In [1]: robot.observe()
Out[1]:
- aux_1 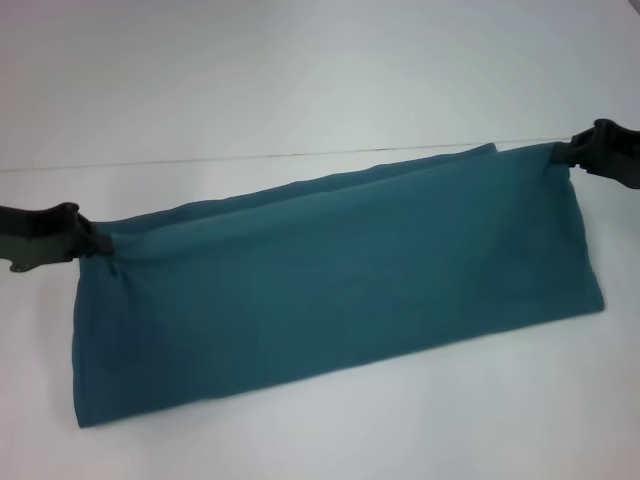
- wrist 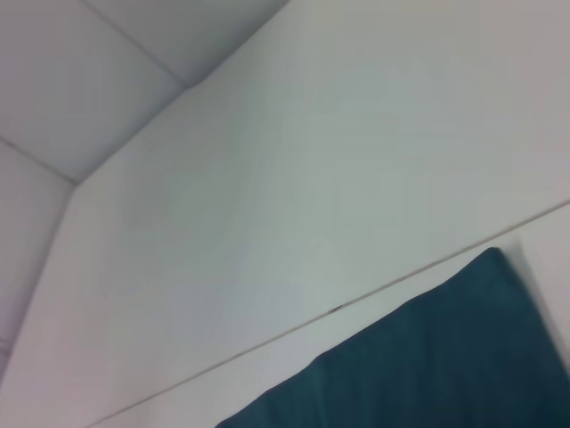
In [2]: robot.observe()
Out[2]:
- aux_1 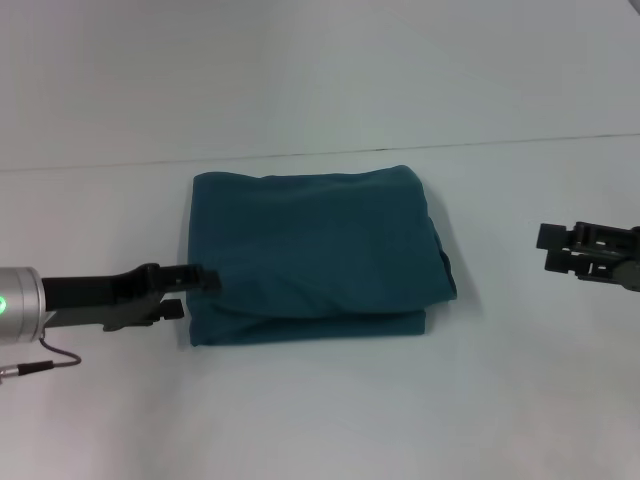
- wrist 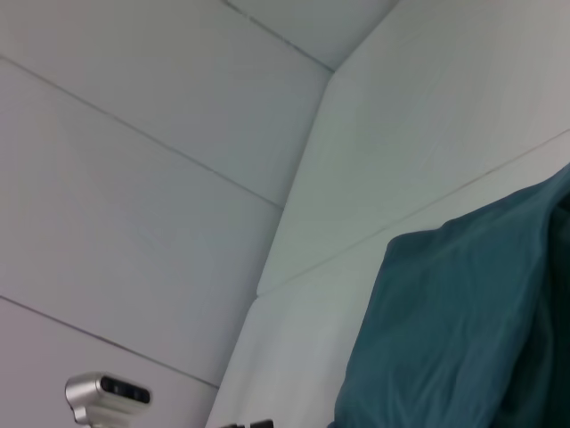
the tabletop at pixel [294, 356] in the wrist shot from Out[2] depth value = 727 millimeters
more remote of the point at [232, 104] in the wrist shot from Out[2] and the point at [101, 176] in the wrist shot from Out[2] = the point at [232, 104] in the wrist shot from Out[2]
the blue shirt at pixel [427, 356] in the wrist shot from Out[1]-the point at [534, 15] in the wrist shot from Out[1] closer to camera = the blue shirt at pixel [427, 356] in the wrist shot from Out[1]
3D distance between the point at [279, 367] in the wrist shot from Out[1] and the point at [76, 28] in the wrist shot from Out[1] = 716 millimeters
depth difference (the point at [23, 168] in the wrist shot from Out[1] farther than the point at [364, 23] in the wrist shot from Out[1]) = 451 millimeters
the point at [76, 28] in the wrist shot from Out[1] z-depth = 894 millimeters
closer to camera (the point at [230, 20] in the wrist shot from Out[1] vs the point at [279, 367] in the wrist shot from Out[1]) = the point at [279, 367] in the wrist shot from Out[1]
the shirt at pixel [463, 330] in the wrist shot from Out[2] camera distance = 437 millimeters
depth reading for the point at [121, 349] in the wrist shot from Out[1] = 643 millimeters
